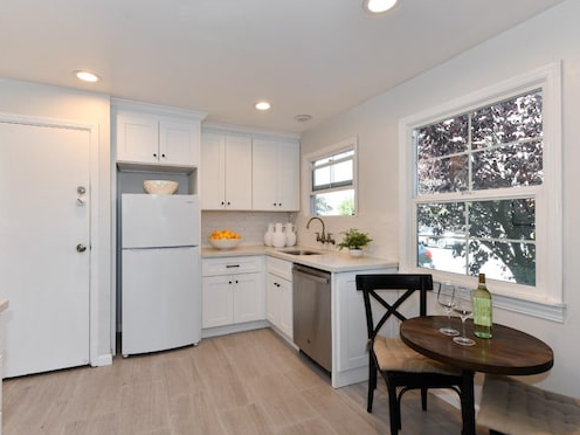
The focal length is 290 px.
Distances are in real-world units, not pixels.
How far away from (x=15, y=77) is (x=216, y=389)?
9.49 feet

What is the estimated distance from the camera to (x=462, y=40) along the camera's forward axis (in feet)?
6.38

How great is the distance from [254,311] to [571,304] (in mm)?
2550

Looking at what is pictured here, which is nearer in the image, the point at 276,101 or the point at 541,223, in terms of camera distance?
the point at 541,223

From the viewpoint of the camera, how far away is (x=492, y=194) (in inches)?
77.4

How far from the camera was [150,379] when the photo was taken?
89.5 inches

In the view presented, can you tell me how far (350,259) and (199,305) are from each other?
1.58m

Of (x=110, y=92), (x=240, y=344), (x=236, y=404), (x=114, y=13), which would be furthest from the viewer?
(x=240, y=344)

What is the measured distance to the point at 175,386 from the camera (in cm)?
220

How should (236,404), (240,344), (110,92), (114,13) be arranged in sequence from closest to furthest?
1. (114,13)
2. (236,404)
3. (110,92)
4. (240,344)

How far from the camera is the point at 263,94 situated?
264 cm

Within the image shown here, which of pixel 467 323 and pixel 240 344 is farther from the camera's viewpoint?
pixel 240 344

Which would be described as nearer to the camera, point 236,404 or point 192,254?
point 236,404

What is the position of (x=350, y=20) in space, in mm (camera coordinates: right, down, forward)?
(327, -1108, 1676)

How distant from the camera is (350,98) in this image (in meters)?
2.85

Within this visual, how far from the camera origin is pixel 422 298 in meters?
2.10

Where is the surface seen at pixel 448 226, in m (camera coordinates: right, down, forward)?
(1.15, 0.06, 2.29)

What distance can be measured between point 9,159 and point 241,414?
2.60 m

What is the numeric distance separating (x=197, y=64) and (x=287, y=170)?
6.52ft

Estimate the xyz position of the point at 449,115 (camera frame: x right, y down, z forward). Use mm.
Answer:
(1120, -730, 2199)

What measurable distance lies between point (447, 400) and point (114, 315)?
9.13 feet

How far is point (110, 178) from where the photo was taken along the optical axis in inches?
99.7

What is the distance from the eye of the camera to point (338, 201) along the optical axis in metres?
3.41
